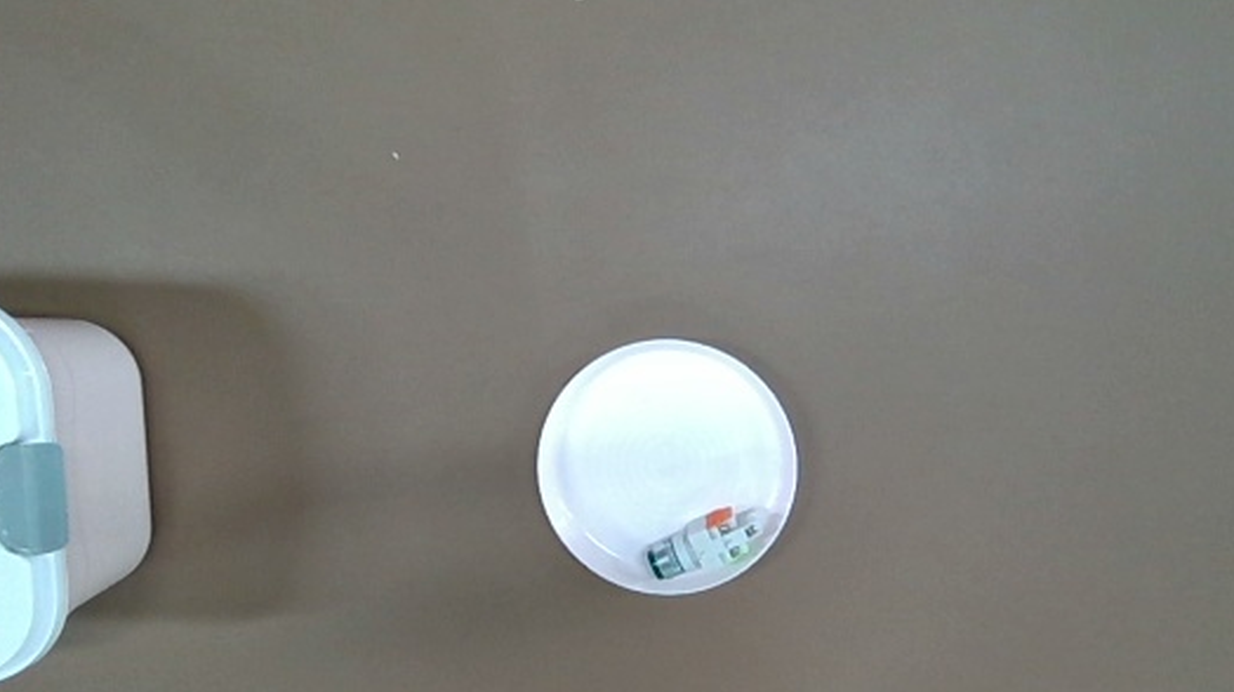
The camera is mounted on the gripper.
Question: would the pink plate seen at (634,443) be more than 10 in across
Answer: nope

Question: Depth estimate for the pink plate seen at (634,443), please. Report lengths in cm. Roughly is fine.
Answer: 66 cm

